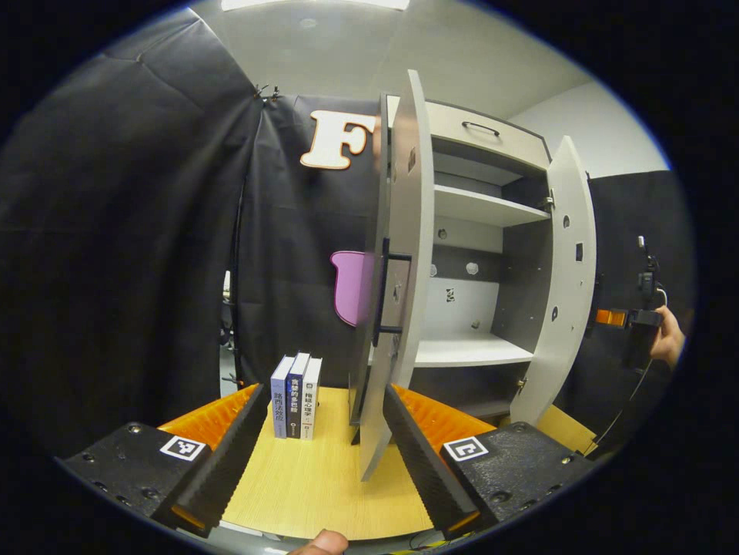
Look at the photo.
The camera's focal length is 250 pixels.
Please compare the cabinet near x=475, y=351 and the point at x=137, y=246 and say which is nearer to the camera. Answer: point at x=137, y=246
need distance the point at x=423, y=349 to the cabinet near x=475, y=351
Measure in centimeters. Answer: 15.7
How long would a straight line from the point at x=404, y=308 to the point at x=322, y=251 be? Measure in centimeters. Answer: 57.7
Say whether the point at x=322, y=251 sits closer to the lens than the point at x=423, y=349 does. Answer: No
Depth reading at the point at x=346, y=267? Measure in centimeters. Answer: 81.4
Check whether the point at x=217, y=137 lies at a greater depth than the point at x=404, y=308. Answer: Yes
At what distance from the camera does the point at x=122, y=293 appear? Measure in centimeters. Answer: 31.1
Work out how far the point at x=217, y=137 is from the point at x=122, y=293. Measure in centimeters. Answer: 53.4
